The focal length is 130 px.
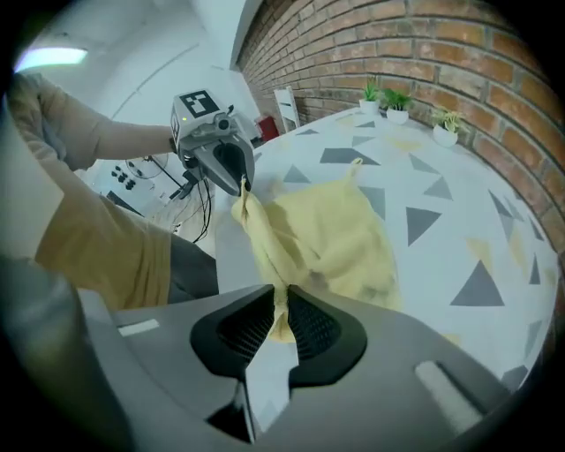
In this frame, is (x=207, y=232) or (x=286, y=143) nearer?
(x=286, y=143)

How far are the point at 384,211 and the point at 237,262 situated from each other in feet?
0.72

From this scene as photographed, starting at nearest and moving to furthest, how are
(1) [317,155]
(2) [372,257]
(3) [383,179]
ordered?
(2) [372,257] < (3) [383,179] < (1) [317,155]

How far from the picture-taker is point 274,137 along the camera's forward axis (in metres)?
1.67

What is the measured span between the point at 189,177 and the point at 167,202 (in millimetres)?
933

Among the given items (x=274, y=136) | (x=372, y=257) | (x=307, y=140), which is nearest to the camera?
(x=372, y=257)

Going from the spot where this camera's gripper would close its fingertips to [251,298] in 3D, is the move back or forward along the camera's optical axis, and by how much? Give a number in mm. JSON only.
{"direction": "back", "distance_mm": 26}

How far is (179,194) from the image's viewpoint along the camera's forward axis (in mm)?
2255

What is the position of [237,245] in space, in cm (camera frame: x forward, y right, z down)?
(20.6, -7.6, 4.0)

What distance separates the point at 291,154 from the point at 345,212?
8.18 inches

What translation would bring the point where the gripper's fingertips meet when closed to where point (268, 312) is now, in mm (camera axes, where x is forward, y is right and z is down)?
(-11, -5, 21)

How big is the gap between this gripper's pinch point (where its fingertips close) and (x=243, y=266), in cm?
9.3

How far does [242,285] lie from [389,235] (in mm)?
200

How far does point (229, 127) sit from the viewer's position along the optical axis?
0.626 ft

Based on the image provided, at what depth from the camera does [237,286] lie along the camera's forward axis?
16.8 centimetres

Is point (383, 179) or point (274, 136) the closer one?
point (383, 179)

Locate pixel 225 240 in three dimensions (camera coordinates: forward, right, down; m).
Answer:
(0.222, -0.103, 0.035)

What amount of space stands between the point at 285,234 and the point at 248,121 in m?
2.55

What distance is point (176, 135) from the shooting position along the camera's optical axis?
0.16 m

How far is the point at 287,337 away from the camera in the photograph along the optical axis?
12.2cm

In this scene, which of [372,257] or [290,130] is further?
[290,130]

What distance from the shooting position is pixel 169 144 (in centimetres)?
19.6

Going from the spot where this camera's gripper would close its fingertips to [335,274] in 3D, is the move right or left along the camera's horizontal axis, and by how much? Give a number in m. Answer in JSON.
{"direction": "right", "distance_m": 0.065}

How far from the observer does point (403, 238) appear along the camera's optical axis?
0.13 meters

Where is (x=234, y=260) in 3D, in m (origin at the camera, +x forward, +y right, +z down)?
(0.192, -0.076, 0.061)

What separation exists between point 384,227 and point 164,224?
2976 millimetres

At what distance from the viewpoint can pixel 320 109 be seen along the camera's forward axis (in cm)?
60.7
